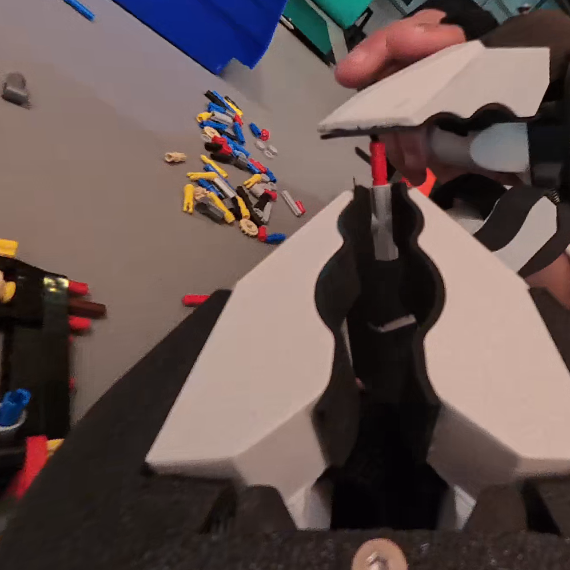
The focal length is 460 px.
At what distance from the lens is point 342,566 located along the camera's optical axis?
0.052 meters

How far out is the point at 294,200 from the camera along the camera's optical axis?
0.368 metres

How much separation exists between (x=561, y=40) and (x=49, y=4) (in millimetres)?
313

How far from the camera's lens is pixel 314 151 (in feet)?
1.544

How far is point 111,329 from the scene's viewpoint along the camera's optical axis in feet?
0.657

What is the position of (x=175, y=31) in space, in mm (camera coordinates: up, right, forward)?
(213, -84, 395)

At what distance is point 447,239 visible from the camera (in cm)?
10.3

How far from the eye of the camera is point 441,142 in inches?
8.08

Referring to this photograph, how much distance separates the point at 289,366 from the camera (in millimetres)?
82

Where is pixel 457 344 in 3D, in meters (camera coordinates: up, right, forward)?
(-0.010, 0.032, 0.079)

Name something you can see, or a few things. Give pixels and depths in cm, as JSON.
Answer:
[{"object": "red axle", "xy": [378, 164], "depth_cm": 13.0}, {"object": "tabletop", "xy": [87, 152], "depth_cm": 25.6}, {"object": "grey connector", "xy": [383, 226], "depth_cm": 13.3}]

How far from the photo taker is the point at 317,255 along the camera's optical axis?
10.5 centimetres
